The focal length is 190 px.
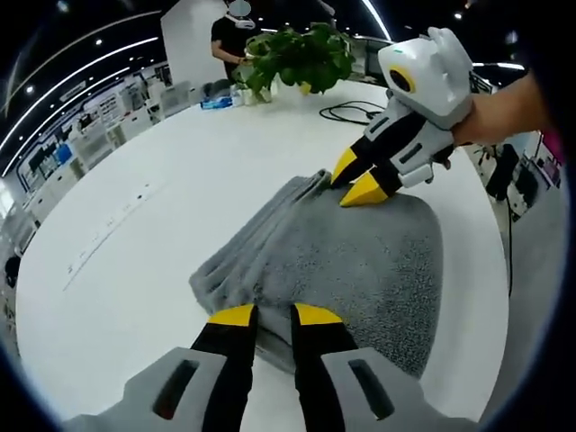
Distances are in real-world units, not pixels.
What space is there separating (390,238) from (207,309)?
151 mm

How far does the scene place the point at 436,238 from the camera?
0.420ft

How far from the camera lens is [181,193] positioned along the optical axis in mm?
264

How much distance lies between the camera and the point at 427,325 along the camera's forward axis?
84 millimetres

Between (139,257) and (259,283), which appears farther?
(139,257)

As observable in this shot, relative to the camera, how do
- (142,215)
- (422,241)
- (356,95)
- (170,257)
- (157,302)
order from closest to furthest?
(422,241) < (157,302) < (170,257) < (142,215) < (356,95)

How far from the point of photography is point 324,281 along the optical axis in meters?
0.13

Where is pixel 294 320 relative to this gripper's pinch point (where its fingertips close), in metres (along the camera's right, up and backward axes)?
(0.009, -0.004, 0.031)

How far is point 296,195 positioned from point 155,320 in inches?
7.43

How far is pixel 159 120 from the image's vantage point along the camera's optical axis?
1855 millimetres

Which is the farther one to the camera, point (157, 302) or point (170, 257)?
point (170, 257)

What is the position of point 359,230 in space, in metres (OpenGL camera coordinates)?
(0.065, -0.009, -0.151)

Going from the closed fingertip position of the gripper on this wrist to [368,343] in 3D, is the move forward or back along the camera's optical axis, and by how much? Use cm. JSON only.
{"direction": "back", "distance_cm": 3.6}

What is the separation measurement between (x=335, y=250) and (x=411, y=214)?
8.5 cm

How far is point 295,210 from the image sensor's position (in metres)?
0.17

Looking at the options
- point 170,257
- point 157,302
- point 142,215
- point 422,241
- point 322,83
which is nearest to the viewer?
point 422,241

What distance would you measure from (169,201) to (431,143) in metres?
0.33

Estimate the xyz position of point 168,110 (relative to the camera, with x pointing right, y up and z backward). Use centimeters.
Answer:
(-146.1, 140.7, -184.2)

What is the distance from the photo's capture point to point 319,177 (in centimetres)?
20.8

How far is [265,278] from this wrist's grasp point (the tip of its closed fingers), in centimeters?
1.4

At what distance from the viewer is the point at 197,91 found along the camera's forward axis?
6.640ft

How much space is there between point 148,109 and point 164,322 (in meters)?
2.64

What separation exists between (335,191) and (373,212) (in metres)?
0.05

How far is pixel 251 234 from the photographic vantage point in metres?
0.16

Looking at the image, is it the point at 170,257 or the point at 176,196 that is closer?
the point at 170,257

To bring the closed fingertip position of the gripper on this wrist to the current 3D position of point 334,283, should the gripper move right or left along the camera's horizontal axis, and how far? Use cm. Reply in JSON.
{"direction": "right", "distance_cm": 3.8}

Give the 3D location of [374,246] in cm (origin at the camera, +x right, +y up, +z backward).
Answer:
(7.3, -2.1, -13.7)
